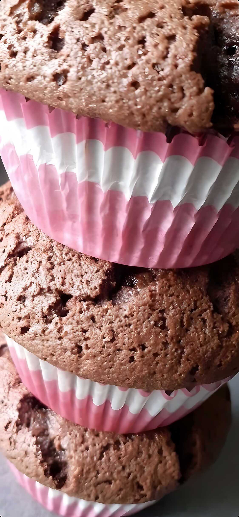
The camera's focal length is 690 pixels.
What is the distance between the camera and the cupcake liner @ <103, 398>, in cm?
21.2 cm
